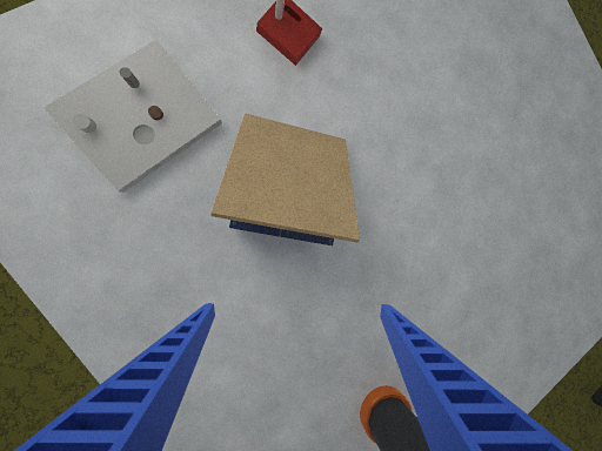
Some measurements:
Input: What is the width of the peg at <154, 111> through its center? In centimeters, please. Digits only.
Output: 1.8
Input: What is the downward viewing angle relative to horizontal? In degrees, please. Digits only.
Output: 79
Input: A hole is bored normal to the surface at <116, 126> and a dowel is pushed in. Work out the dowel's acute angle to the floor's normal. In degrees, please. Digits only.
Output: 0
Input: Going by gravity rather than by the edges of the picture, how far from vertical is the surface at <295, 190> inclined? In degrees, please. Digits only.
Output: 54
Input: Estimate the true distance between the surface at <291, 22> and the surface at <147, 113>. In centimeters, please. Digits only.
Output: 26.7
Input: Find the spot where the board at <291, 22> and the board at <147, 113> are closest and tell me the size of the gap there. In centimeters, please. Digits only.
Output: 14.1
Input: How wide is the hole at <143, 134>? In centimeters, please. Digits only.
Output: 2.9
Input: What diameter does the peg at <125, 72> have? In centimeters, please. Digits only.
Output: 1.4
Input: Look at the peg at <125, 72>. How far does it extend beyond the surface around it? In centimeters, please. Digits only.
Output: 2.5
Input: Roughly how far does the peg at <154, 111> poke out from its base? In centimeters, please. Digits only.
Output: 0.8
